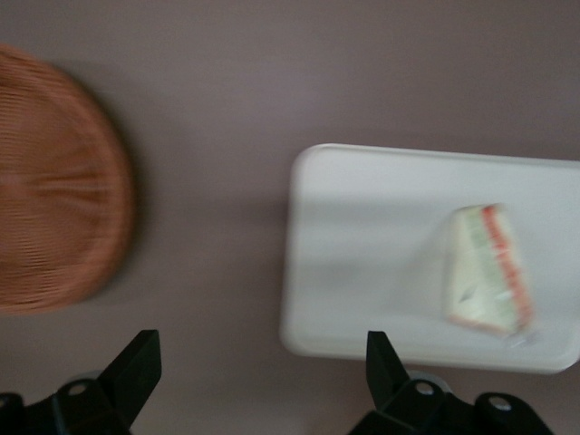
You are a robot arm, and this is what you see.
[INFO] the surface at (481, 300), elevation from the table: 0.019 m
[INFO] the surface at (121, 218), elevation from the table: 0.052 m
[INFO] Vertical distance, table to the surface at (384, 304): 0.000 m
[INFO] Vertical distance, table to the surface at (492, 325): 0.019 m
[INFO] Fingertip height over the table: 0.265 m
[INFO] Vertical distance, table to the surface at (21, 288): 0.033 m
